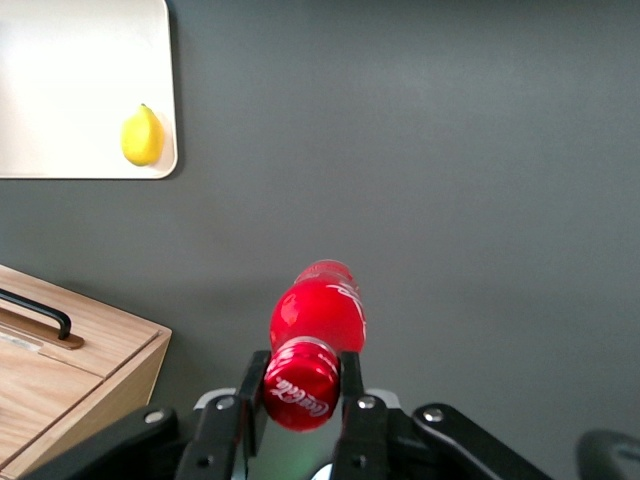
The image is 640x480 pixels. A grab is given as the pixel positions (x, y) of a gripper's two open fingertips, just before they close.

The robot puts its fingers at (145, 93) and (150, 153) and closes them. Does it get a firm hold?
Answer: No

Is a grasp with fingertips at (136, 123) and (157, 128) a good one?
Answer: No

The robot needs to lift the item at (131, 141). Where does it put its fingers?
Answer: [[119, 140], [172, 145]]

